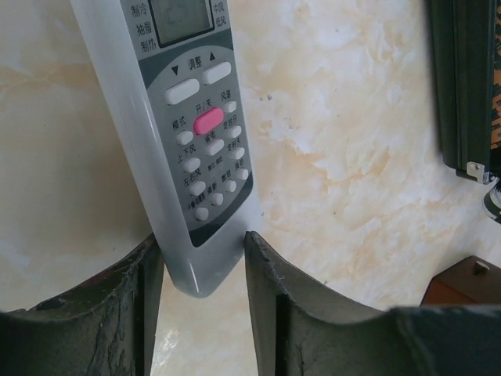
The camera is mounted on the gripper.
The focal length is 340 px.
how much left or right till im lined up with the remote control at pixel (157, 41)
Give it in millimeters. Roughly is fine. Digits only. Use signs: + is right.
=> -11
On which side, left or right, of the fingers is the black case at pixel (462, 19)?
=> right
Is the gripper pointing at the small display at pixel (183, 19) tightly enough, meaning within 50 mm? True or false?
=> false
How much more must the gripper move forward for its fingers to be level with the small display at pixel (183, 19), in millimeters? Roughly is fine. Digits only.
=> 20
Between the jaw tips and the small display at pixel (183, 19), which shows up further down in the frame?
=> the jaw tips
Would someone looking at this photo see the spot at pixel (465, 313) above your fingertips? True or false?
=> false
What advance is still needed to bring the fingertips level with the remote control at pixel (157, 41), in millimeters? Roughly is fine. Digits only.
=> 10
